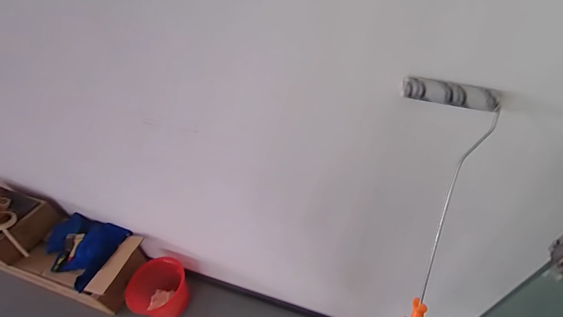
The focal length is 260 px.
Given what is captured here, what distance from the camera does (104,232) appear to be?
1.493m

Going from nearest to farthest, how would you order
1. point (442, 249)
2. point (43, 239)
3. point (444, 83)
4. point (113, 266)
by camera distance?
1. point (444, 83)
2. point (442, 249)
3. point (113, 266)
4. point (43, 239)

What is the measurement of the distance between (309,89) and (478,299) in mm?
903

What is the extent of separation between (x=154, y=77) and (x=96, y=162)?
66.6cm

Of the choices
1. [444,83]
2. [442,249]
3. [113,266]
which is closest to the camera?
[444,83]

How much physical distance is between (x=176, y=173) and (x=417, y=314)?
143.0 centimetres

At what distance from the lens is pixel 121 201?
1.589m

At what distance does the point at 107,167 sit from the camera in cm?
159.6

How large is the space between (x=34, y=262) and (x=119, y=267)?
1.590ft

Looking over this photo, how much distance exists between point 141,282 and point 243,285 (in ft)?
1.835

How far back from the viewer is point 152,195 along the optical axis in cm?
158.9

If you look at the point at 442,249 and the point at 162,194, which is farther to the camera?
the point at 162,194

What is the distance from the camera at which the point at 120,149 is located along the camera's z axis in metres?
1.618

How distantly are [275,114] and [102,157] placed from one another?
113.0cm

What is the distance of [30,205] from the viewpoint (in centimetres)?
147.9

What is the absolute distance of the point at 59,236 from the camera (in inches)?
57.53

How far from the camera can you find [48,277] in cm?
134.3

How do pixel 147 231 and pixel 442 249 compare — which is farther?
pixel 147 231

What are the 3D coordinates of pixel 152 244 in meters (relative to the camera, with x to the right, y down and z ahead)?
(-0.754, 0.504, 1.534)

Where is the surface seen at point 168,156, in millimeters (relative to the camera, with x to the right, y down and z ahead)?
(-688, -14, 1589)

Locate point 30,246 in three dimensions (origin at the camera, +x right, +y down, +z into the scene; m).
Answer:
(-1.338, 0.469, 1.396)

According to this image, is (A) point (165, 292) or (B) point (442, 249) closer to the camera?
(B) point (442, 249)

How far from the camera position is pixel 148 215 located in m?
1.577
